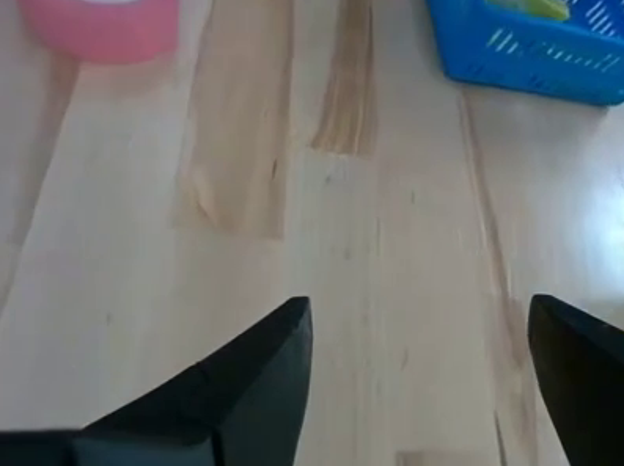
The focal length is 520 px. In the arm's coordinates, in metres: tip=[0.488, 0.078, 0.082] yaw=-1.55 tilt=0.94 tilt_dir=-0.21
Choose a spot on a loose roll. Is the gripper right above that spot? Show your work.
Loose roll: at (120, 25)
Where the gripper would land: (338, 415)
Gap right in the image: about -0.102 m
Gap up in the image: about 0.137 m
Image right, in the arm's axes = (cos(yaw), sin(yaw)) = (cos(-1.55), sin(-1.55)) = (0.021, -1.000)
Image up, in the arm's axes = (-sin(yaw), cos(yaw)) = (1.000, 0.021)
Move = gap right * image right + gap up * image up = -0.102 * (0.021, -1.000) + 0.137 * (1.000, 0.021) = (0.135, 0.105) m
New position = tip + move = (0.488, 0.078) + (0.135, 0.105) = (0.623, 0.183) m
Length of the move = sqrt(0.135^2 + 0.105^2) = 0.171 m
Lined up (within 0.02 m)? 0.171 >= 0.02, so no
